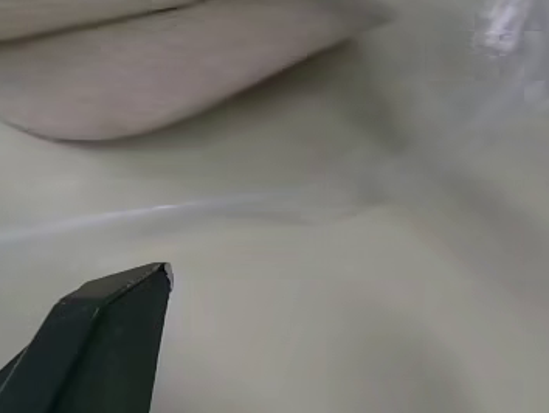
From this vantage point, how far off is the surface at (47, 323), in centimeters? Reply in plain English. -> The camera is 7.5 centimetres from the surface at (47, 323).
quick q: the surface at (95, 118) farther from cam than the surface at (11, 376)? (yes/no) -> Yes
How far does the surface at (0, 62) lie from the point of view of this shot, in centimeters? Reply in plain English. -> About 16.7 centimetres.
